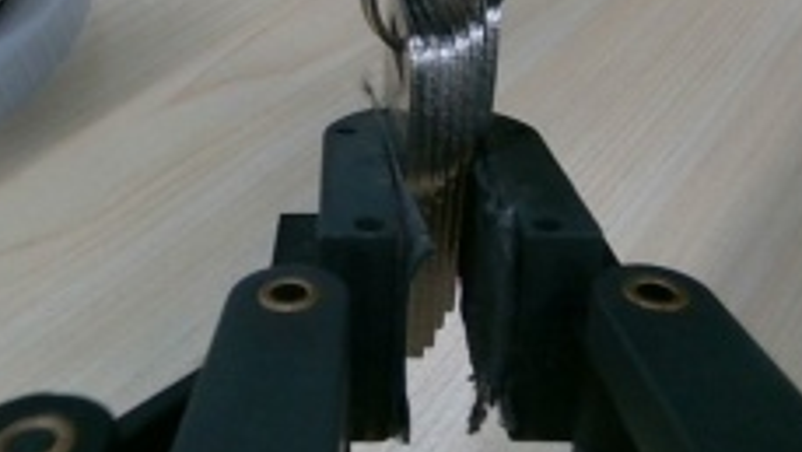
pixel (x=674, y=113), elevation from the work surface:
0.0 in
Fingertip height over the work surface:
2.5 in
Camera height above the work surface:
5.8 in
